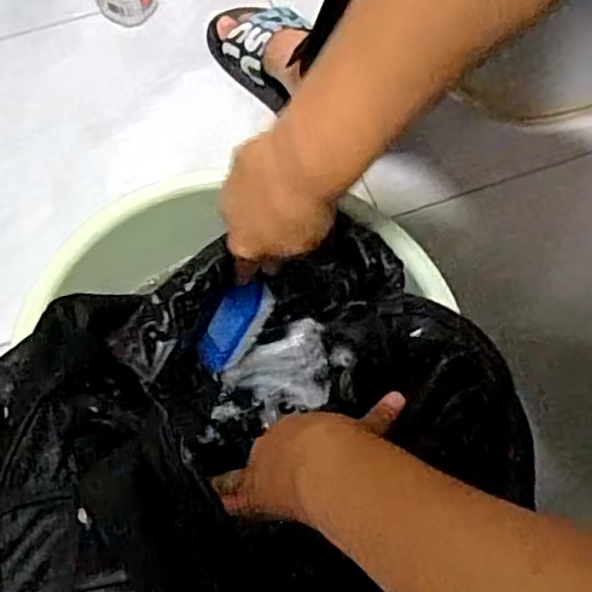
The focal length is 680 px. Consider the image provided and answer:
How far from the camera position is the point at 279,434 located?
1.482ft

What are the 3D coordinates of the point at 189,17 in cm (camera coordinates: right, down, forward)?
(-14.4, -36.6, 88.9)

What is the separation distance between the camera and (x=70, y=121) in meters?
0.821

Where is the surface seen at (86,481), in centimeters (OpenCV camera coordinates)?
(-14.3, 12.5, 45.0)

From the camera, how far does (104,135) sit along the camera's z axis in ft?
2.670

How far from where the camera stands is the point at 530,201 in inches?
30.97

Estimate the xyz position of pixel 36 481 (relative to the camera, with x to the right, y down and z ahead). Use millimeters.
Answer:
(-176, 125, 445)

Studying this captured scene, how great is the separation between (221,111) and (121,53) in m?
0.164

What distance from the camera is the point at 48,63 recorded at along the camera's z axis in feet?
2.791

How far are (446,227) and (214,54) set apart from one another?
1.182ft

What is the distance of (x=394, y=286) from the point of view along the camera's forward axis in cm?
51.6

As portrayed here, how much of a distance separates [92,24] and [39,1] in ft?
0.291

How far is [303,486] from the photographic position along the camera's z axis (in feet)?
1.242

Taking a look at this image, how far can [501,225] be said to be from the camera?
2.550ft

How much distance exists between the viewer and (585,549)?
292mm
